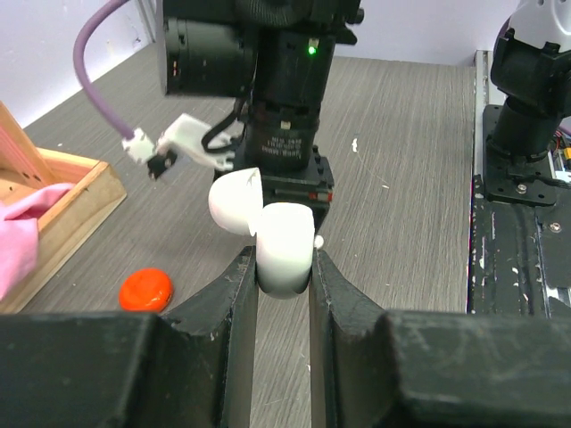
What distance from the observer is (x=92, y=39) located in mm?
706

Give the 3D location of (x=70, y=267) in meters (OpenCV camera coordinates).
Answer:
(-0.234, 0.055, 0.375)

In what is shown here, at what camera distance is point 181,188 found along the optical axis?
449 millimetres

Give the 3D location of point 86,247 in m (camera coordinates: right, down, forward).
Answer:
(-0.225, 0.035, 0.393)

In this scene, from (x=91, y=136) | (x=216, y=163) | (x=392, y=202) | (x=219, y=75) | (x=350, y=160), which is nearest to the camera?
(x=219, y=75)

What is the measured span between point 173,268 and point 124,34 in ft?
2.191

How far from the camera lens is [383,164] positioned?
1.483ft

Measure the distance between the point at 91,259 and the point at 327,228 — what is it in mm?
261

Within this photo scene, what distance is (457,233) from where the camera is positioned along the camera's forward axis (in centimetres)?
36.6

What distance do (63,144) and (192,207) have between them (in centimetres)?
28.5

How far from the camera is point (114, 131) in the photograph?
55.8cm

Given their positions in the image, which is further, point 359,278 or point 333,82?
point 333,82

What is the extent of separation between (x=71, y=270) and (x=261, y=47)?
308mm

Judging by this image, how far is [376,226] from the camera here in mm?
381

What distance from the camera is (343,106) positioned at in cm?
55.7

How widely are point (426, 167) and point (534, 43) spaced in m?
0.163

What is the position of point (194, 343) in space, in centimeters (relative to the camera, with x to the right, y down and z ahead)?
(-1.2, 1.7, 4.5)

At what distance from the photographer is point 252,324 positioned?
0.122 meters

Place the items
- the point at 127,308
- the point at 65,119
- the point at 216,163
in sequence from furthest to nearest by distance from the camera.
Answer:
the point at 65,119 > the point at 127,308 > the point at 216,163

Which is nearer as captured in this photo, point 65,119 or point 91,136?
point 91,136

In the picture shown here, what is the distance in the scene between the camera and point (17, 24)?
0.578 meters

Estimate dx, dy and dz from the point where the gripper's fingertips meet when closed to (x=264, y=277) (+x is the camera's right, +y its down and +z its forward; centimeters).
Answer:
(-0.5, 0.4, -2.8)

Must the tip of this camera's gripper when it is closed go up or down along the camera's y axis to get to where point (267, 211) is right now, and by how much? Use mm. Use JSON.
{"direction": "up", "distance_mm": 18}

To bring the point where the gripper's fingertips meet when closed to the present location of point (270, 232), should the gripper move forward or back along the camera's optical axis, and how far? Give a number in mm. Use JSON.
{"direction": "back", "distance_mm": 32}

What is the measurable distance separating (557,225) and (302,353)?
29.2 cm

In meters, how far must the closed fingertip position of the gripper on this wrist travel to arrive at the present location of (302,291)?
0.026

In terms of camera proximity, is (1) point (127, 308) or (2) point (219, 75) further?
(1) point (127, 308)
